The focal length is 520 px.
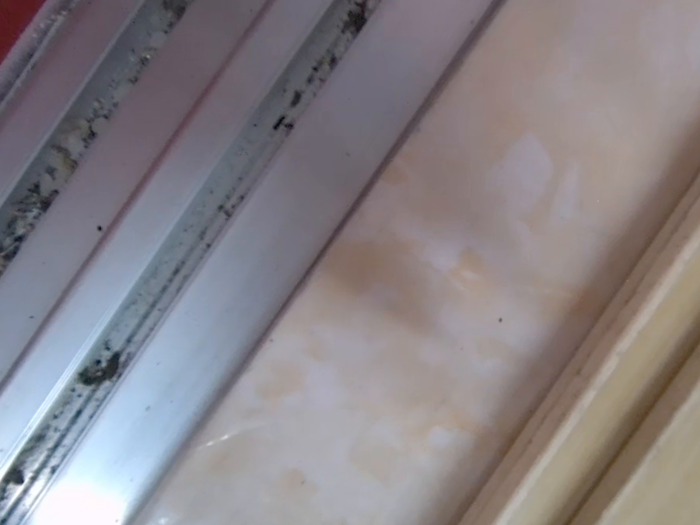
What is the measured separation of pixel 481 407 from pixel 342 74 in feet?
0.274

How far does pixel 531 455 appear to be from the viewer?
0.125m

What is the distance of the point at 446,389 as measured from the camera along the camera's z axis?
0.127 meters

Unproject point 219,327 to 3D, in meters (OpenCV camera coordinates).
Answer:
(-0.029, 0.015, 0.141)

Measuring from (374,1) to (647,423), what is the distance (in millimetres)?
123

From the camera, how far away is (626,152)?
120mm

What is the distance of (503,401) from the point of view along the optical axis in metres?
0.127

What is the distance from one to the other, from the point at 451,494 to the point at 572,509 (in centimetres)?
3.3

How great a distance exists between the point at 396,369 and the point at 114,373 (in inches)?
2.73

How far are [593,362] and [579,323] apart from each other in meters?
0.010

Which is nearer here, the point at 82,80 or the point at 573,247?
the point at 573,247

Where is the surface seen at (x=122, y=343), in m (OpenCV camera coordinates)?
(-0.051, 0.019, 0.149)

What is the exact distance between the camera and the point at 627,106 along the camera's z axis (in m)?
0.118

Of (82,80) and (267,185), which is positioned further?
(82,80)

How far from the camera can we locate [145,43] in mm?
166

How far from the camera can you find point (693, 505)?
0.378 ft

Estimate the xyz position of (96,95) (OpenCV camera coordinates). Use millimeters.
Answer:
(-62, -40, 169)

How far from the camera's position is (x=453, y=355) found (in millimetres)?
126

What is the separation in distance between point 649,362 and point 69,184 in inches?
6.38

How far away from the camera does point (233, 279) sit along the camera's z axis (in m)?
0.140
